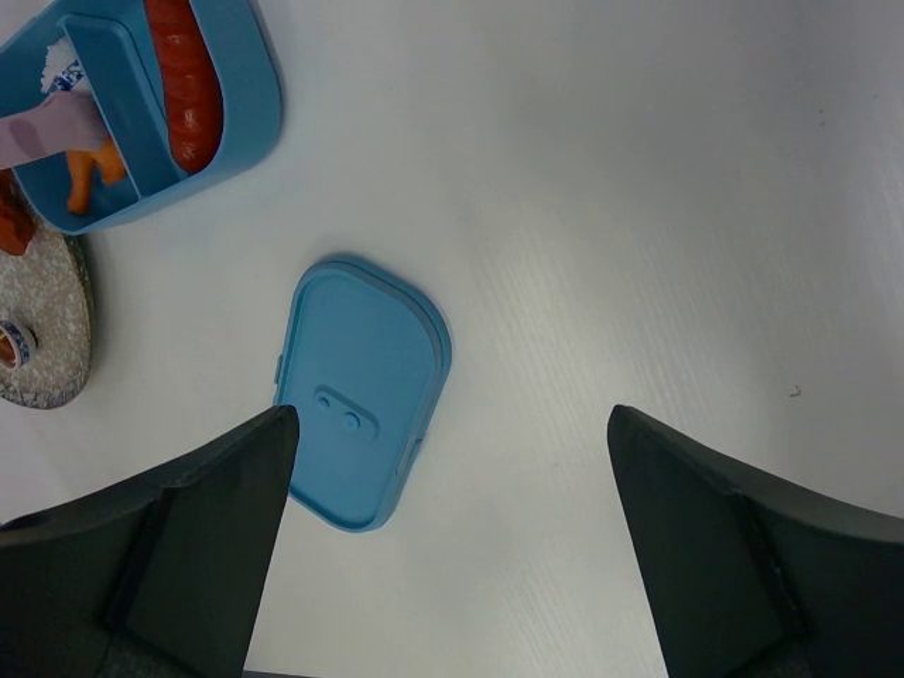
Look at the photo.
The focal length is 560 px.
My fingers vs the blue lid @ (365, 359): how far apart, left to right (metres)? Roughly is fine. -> 0.05 m to the left
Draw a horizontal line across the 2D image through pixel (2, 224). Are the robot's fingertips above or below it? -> below
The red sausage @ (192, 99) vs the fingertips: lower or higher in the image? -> higher
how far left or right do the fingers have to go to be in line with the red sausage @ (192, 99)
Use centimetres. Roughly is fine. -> 13 cm to the left
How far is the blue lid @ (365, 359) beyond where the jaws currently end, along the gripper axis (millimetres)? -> around 114 mm
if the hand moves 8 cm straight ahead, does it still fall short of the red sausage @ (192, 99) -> yes
